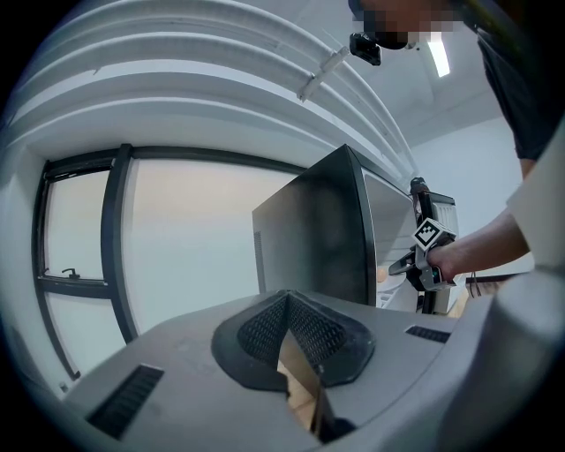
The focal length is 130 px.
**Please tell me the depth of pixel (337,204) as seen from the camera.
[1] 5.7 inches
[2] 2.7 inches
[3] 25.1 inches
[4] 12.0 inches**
1

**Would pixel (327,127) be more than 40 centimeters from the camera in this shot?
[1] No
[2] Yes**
2

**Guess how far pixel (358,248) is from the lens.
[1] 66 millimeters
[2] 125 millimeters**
2

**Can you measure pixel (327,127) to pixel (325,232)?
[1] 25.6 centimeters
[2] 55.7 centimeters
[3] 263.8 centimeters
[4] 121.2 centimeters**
4

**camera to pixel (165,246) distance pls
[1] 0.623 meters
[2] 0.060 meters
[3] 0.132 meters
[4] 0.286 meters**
1

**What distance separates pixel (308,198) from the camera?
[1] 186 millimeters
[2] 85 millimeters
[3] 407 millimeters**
1

